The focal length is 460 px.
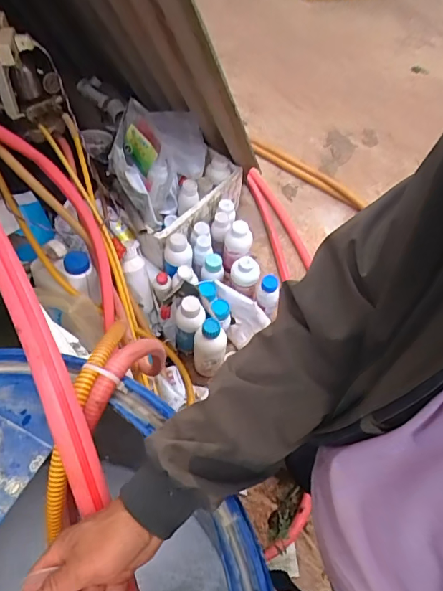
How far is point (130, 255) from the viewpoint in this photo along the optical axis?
1.321 m

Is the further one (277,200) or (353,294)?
(277,200)

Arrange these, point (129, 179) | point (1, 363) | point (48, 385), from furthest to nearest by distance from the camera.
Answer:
point (129, 179) > point (1, 363) > point (48, 385)

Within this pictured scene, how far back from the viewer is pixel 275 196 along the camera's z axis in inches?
68.80

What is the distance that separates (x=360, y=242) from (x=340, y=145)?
5.670 ft

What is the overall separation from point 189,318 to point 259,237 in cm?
52.9

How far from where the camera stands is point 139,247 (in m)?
1.402

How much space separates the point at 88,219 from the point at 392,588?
1.116 m

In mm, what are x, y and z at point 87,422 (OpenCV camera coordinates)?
(-143, 135, 487)

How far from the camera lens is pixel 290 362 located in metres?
0.373

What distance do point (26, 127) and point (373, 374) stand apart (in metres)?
1.286

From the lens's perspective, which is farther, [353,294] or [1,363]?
[1,363]

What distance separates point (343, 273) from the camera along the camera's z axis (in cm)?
34.7

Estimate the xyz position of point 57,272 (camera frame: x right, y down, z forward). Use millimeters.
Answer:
(-450, -64, 1257)

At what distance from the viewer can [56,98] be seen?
4.231ft

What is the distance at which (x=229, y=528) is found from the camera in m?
0.447

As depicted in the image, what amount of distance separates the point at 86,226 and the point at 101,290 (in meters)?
0.177

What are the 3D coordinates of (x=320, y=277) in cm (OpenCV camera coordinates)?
(8.1, -1.4, 37.6)

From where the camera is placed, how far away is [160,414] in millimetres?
503

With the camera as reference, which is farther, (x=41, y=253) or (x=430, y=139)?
(x=430, y=139)

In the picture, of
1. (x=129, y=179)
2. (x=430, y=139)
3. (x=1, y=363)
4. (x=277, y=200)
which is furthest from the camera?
(x=430, y=139)

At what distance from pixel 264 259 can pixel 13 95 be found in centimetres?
91.9

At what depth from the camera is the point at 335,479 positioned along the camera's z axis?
359 millimetres
